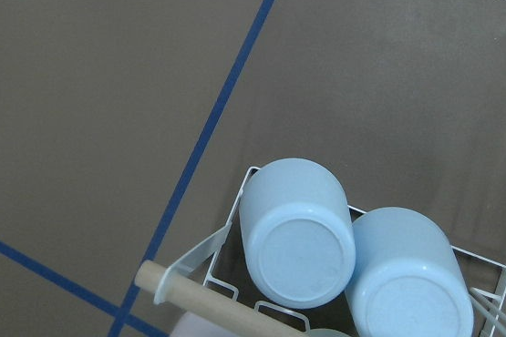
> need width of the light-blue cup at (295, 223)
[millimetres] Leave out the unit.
57
